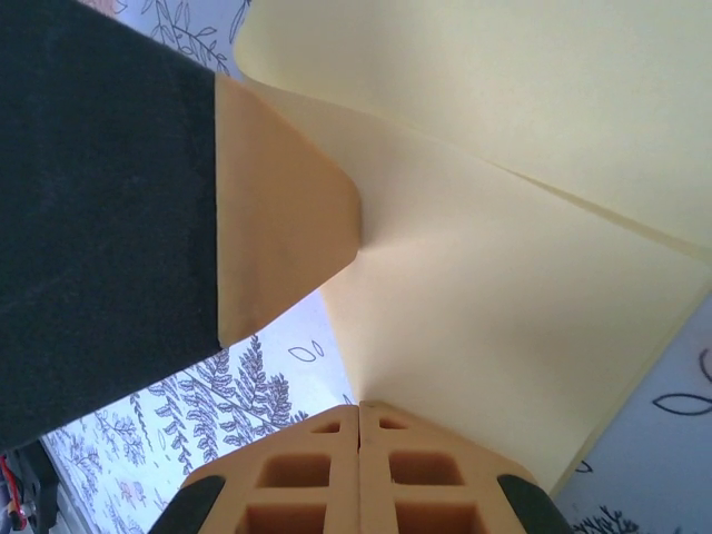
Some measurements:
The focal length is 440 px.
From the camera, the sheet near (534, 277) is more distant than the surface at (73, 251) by 2 centimeters.
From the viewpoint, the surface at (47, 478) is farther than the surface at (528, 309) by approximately 21 centimeters.
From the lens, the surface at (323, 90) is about 9 centimeters away.
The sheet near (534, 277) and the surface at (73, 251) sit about 6 centimeters from each other.
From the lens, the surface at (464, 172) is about 7 centimeters away.
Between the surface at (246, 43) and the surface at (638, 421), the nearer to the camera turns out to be the surface at (638, 421).
